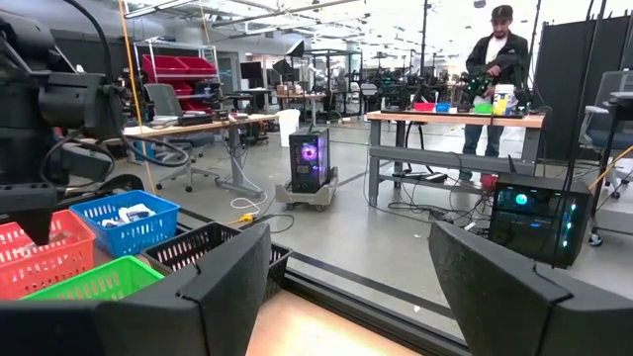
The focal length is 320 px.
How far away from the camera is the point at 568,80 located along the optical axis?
2678 mm

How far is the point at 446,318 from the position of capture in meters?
1.33

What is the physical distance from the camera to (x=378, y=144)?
98.89 inches

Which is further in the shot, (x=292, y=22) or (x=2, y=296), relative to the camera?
(x=292, y=22)

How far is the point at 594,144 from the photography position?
84.99 inches

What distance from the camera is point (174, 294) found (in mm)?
59

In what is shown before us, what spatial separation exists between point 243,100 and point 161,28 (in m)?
1.50

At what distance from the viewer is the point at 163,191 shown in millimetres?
3129

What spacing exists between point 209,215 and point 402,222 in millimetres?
1485

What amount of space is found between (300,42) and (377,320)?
4.73m

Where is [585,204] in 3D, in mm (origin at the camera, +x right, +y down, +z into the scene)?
(1423, 133, 1691)

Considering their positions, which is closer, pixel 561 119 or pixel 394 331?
pixel 394 331

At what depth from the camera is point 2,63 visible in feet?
0.99

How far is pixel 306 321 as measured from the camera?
353 millimetres

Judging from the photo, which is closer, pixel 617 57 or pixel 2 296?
pixel 2 296

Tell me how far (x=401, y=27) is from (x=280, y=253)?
192.78 inches

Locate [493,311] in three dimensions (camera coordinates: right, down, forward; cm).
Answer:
(4.0, 3.0, 7.3)

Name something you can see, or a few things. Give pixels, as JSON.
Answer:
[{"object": "person", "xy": [498, 59]}]
